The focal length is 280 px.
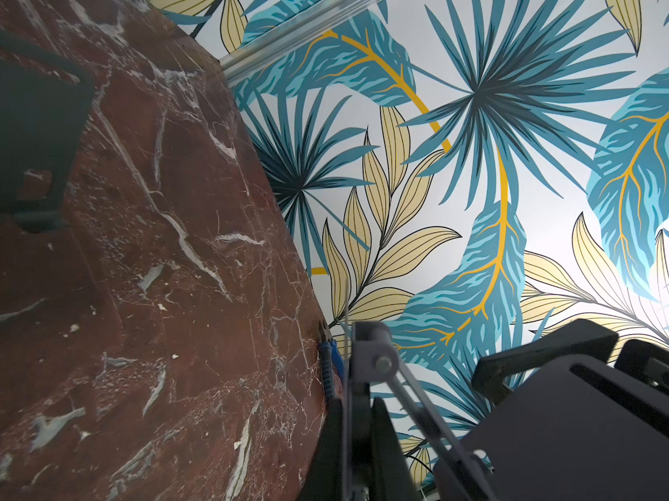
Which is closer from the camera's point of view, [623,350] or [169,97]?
[623,350]

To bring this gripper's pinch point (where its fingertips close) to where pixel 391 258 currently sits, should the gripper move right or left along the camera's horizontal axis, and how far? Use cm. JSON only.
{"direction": "right", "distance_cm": 12.3}

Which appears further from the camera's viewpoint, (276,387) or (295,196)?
(295,196)

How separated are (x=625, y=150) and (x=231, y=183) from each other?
72.7cm

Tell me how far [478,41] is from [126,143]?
617 millimetres

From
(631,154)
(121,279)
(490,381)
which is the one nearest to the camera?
(490,381)

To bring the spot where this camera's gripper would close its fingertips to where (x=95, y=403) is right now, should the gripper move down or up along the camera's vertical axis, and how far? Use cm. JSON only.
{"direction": "down", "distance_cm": 3.8}

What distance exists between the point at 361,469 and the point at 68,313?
208mm

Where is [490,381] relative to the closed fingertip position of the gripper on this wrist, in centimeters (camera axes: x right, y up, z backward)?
(6.6, -0.8, -3.2)

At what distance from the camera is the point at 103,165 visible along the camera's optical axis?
252 millimetres

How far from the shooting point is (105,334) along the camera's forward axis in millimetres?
205

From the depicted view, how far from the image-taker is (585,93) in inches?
19.76

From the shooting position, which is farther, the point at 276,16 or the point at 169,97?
the point at 276,16

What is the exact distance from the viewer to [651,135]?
1.602 ft

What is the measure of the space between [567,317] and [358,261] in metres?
0.462

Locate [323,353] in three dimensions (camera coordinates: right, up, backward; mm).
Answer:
(-18, -176, -516)

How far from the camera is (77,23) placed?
0.281 m

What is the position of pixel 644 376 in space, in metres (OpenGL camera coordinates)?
(0.158, -0.060, -0.131)

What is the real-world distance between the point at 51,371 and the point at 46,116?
129mm

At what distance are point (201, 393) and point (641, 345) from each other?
31.2cm

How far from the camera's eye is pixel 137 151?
0.292m

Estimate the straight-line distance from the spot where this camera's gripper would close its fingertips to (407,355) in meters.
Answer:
0.600

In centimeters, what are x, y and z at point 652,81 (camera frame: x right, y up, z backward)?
(59.7, 29.8, -47.8)

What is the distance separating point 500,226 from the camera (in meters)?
0.563

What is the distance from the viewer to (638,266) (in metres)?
0.523

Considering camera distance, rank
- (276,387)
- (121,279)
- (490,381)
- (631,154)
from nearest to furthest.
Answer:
1. (490,381)
2. (121,279)
3. (276,387)
4. (631,154)

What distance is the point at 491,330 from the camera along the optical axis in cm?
59.8
